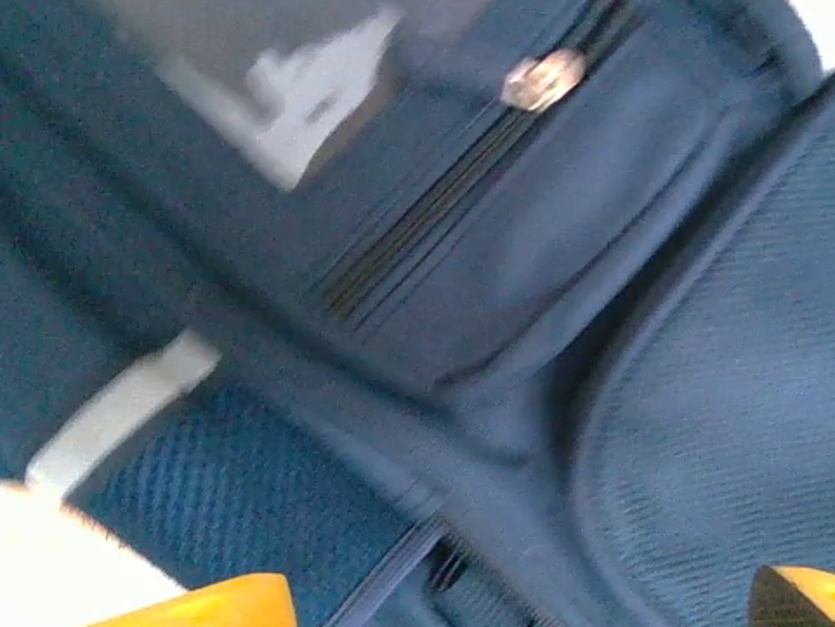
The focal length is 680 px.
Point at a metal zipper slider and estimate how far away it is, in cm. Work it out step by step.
Pixel: (535, 84)
Opposite edges: (526, 59), (561, 100)
Size in the image = √((561 − 526)² + (100 − 59)²) = 54 px
True size ≈ 1.3 cm
Depth = focal length × true size / size in the image = 680 × 1.3 / 54 = 16.4 cm
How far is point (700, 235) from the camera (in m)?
0.173
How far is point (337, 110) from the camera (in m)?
0.158
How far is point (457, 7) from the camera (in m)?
0.165
